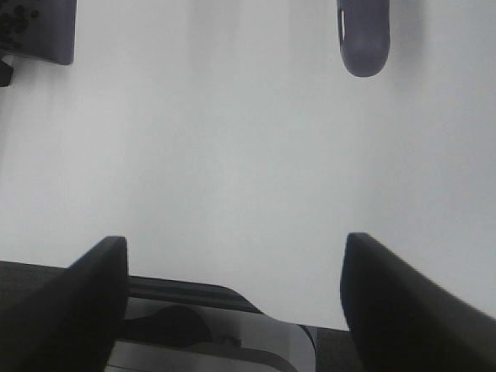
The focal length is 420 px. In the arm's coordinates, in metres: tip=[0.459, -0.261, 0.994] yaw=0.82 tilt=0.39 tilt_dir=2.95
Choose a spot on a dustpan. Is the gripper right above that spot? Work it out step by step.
Dustpan: pixel (26, 9)
Going straight down, the gripper lands at: (288, 180)
Gap right in the image ≈ -0.277 m
Gap up in the image ≈ 0.171 m
Image right, in the arm's axes = (cos(yaw), sin(yaw)) = (cos(0.82), sin(0.82)) = (0.682, 0.731)
Image up, in the arm's axes = (-sin(yaw), cos(yaw)) = (-0.731, 0.682)
Move = gap right * image right + gap up * image up = -0.277 * (0.682, 0.731) + 0.171 * (-0.731, 0.682) = (-0.314, -0.086) m
New position = tip + move = (0.459, -0.261) + (-0.314, -0.086) = (0.145, -0.347) m
Distance to move = sqrt((-0.314)^2 + (-0.086)^2) = 0.326 m
Lined up (within 0.02 m)? 0.326 >= 0.02, so no
